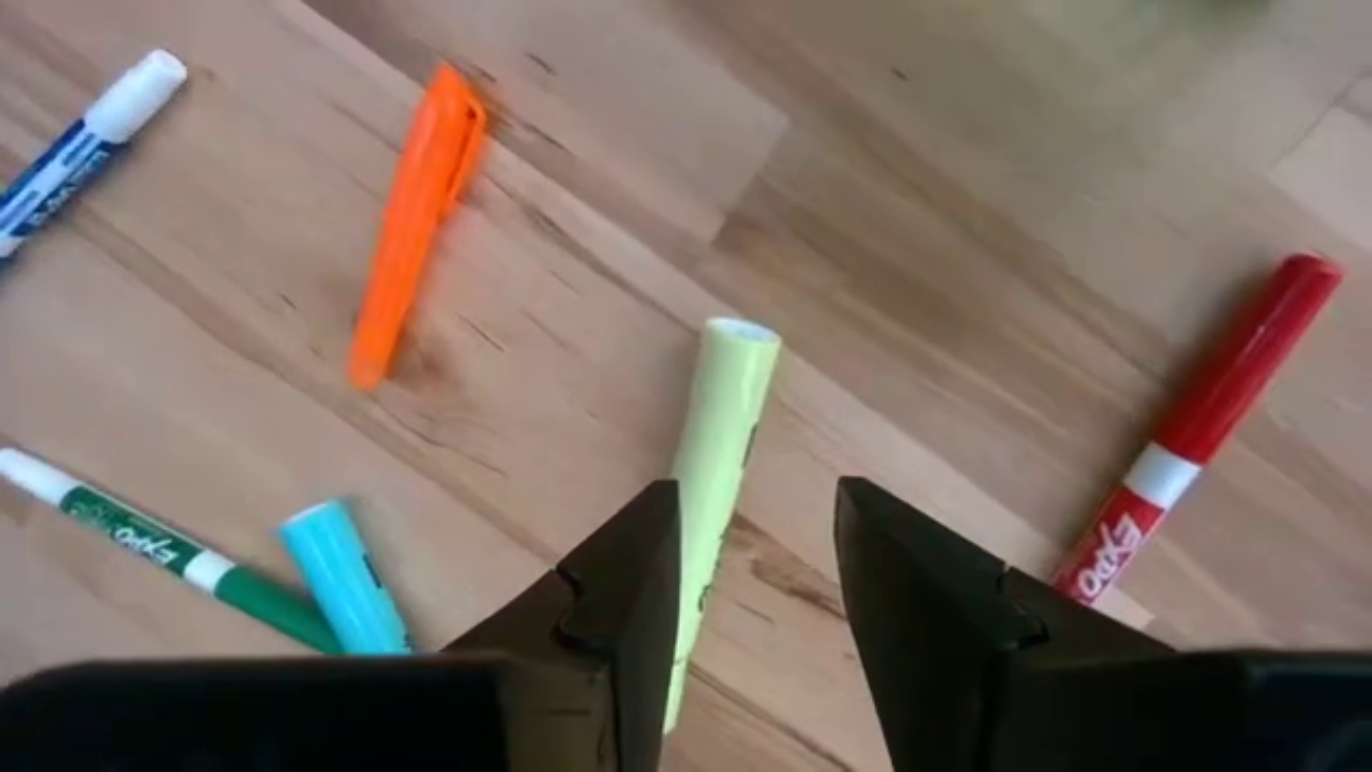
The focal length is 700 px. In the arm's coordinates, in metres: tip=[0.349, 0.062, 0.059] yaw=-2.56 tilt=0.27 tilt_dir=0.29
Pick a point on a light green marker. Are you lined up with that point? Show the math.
Light green marker: at (714, 464)
Going straight down, the gripper lands at: (810, 385)
Error right in the picture ≈ -0.021 m
Error up in the picture ≈ -0.017 m
Picture right, in the arm's axes = (cos(yaw), sin(yaw)) = (cos(-2.56), sin(-2.56)) = (-0.836, -0.549)
Picture up, in the arm's axes = (-sin(yaw), cos(yaw)) = (0.549, -0.836)
Move = error right × picture right + error up × picture up = -0.021 × (-0.836, -0.549) + (-0.017) × (0.549, -0.836) = (0.008, 0.026) m
New position = tip + move = (0.349, 0.062) + (0.008, 0.026) = (0.357, 0.088) m
Length of the move = √(0.008² + 0.026²) = 0.027 m
Lined up (within 0.02 m)? 0.027 ≥ 0.02, so no
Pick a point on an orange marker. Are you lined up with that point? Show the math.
Orange marker: at (414, 219)
Going straight down, the gripper lands at: (810, 385)
Error right in the picture ≈ -0.099 m
Error up in the picture ≈ 0.040 m
Picture right, in the arm's axes = (cos(yaw), sin(yaw)) = (cos(-2.56), sin(-2.56)) = (-0.836, -0.549)
Picture up, in the arm's axes = (-sin(yaw), cos(yaw)) = (0.549, -0.836)
Move = error right × picture right + error up × picture up = -0.099 × (-0.836, -0.549) + 0.040 × (0.549, -0.836) = (0.105, 0.021) m
New position = tip + move = (0.349, 0.062) + (0.105, 0.021) = (0.454, 0.083) m
Length of the move = √(0.105² + 0.021²) = 0.107 m
Lined up (within 0.02 m)? 0.107 ≥ 0.02, so no
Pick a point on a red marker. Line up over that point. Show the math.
Red marker: at (1205, 425)
Going straight down, the gripper lands at: (810, 385)
Error right in the picture ≈ 0.086 m
Error up in the picture ≈ -0.002 m
Picture right, in the arm's axes = (cos(yaw), sin(yaw)) = (cos(-2.56), sin(-2.56)) = (-0.836, -0.549)
Picture up, in the arm's axes = (-sin(yaw), cos(yaw)) = (0.549, -0.836)
Move = error right × picture right + error up × picture up = 0.086 × (-0.836, -0.549) + (-0.002) × (0.549, -0.836) = (-0.073, -0.046) m
New position = tip + move = (0.349, 0.062) + (-0.073, -0.046) = (0.276, 0.016) m
Length of the move = √((-0.073)² + (-0.046)²) = 0.086 m
Lined up before moving (within 0.02 m)? 0.086 ≥ 0.02, so no
